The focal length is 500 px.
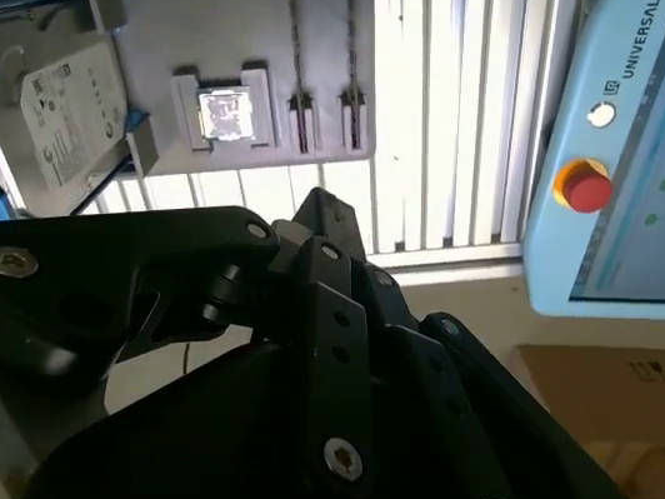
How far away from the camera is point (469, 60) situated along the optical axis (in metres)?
0.337

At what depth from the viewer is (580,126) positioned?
13.08 inches

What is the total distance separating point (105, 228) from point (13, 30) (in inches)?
7.52

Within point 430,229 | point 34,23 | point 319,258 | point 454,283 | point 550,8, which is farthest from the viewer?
point 454,283

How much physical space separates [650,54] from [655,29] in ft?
0.048

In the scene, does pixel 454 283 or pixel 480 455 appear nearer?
pixel 480 455

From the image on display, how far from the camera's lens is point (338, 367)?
7.9 cm

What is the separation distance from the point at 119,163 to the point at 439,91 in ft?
0.737

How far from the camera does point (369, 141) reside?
0.358 metres

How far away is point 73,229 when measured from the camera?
81 millimetres

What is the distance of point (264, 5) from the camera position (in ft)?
1.002

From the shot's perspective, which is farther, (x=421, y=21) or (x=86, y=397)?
(x=421, y=21)

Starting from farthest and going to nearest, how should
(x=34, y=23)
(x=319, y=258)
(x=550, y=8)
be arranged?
(x=550, y=8), (x=34, y=23), (x=319, y=258)

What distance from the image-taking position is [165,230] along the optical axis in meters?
0.094

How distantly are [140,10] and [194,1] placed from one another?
3.5 centimetres

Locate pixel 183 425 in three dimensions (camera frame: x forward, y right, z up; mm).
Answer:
(66, -20, -24)

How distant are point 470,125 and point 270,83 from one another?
148 millimetres

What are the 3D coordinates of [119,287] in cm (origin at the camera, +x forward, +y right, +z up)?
(7.7, -3.4, -0.6)

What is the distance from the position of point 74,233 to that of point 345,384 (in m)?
0.051

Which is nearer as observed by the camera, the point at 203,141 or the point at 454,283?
the point at 203,141

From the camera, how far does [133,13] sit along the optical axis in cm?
30.4

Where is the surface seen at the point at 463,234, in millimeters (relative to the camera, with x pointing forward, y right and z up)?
(413, 107, 13)

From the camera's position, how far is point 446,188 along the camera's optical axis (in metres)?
0.391
